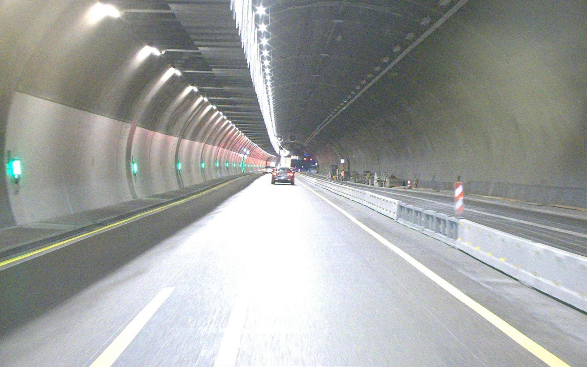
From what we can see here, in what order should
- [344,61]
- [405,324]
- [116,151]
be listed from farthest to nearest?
[344,61], [116,151], [405,324]

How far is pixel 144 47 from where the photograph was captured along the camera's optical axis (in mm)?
32850

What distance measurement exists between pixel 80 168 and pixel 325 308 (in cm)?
2072

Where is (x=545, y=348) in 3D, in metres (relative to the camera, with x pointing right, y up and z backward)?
(2.13, -1.40, -8.76)

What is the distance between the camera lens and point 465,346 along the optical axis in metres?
8.85

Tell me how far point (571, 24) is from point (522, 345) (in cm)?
2407

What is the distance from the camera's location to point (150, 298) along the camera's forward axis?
11.7 meters

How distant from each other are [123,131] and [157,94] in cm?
403

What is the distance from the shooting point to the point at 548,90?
128 ft

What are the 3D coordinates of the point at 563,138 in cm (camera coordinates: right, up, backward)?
(1052, 157, -4047)

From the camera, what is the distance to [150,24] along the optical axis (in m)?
29.5

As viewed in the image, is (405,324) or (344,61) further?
(344,61)

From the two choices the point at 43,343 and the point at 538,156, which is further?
the point at 538,156

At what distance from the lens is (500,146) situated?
52418mm

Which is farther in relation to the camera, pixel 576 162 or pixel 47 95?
pixel 576 162

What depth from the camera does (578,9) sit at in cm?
2967

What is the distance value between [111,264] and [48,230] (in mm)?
6465

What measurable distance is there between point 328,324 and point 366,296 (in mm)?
2500

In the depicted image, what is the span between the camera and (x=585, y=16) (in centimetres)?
2963

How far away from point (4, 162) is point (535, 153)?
28.5 m

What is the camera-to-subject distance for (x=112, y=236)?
21643mm

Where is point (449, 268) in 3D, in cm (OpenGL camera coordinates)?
(234, -130, -1553)

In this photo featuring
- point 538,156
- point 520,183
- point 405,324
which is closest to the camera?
point 405,324
